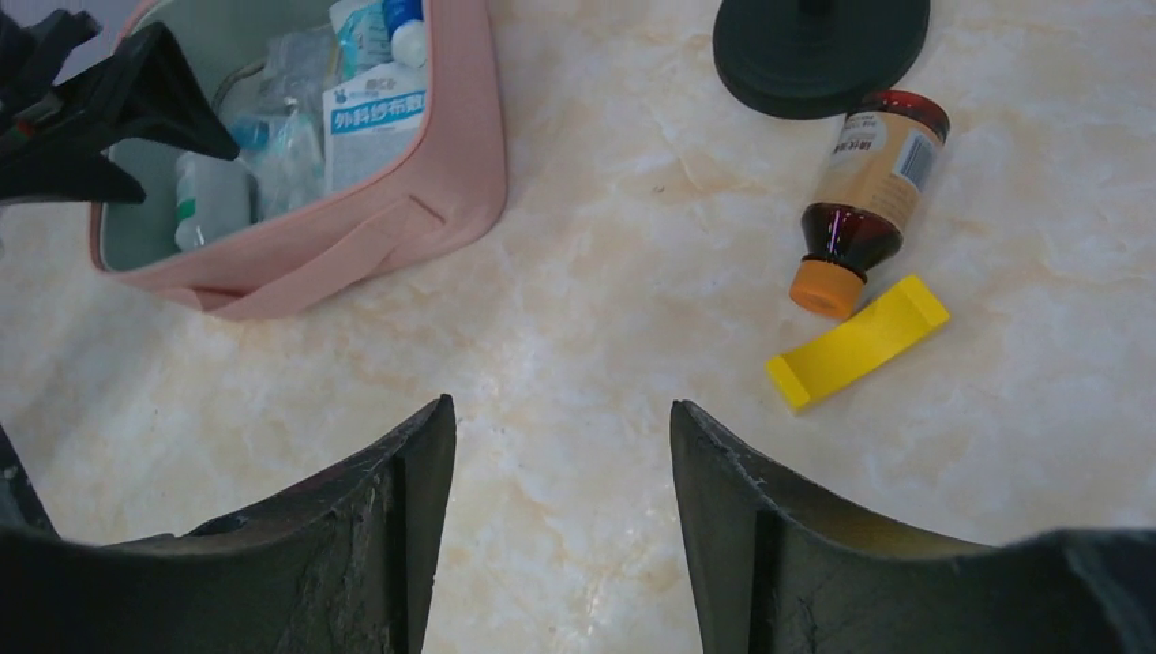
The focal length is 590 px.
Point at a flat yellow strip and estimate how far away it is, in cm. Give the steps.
Pixel: (859, 339)
Edge pixels: (779, 391), (935, 296)
Size in pixels = sqrt((935 - 779)^2 + (391 - 296)^2) = 183 px
Real size: about 7.7 cm
Distance from the camera = focal length * real size / size in pixels = 590 * 7.7 / 183 = 24.8 cm
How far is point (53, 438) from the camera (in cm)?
45.3
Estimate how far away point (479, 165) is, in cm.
33.4
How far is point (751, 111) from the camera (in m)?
0.33
